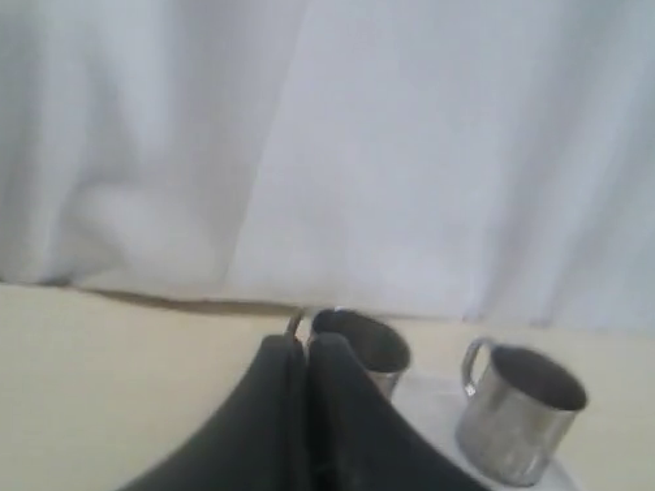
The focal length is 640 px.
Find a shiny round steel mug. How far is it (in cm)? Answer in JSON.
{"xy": [526, 399], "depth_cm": 49.5}
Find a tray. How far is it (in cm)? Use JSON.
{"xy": [431, 401], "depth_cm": 63.2}
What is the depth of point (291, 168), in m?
0.590
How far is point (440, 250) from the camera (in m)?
0.693
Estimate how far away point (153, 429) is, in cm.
49.2
